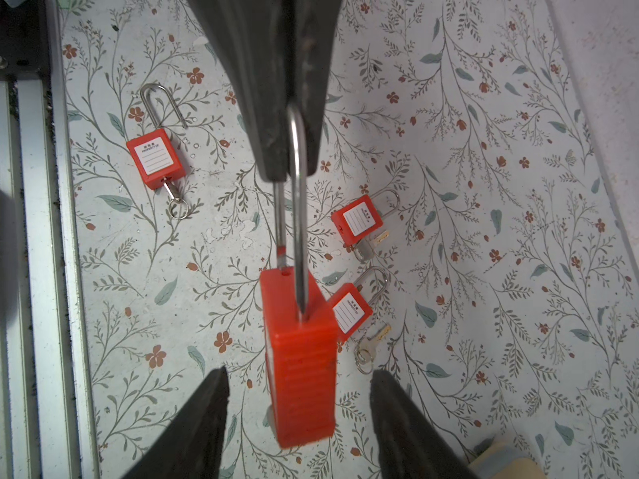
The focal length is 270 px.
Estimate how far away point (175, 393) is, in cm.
25.9
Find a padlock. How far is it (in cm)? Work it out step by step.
Location: (352, 310)
Endpoints: (342, 286), (371, 315)
Apparent span = sqrt((371 - 342)^2 + (315 - 286)^2) = 41 px
Actual span: about 4.2 cm
Depth = focal length * actual span / apparent span = 270 * 4.2 / 41 = 27.7 cm
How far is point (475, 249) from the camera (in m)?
0.348
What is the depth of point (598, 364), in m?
0.357
